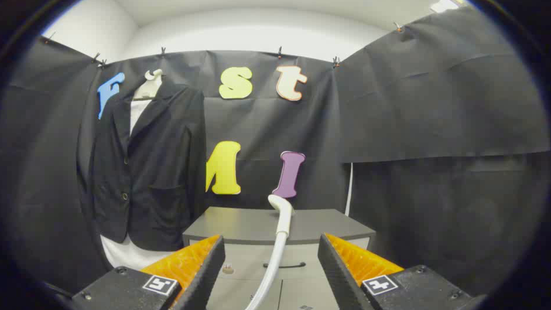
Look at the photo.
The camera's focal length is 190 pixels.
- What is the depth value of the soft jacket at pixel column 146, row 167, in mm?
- Looks like 495 mm.
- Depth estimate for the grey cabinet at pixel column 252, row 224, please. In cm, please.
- It's about 54.2 cm away.
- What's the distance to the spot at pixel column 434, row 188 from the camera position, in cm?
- The spot at pixel column 434, row 188 sits about 55.2 cm away.
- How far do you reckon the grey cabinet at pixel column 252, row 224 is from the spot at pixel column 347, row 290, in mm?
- ~514 mm
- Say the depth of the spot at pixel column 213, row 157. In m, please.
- Looks like 0.940 m.
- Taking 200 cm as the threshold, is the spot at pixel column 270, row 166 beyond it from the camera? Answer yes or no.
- no
